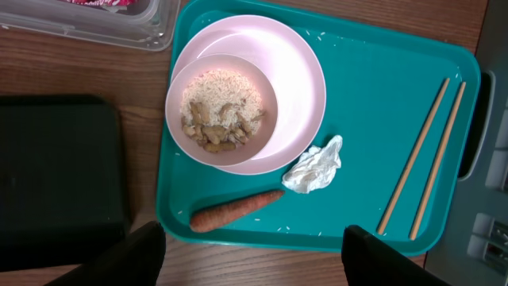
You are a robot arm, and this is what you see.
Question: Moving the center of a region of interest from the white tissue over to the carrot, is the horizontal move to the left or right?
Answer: Left

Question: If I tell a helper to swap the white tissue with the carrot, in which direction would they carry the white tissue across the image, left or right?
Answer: Left

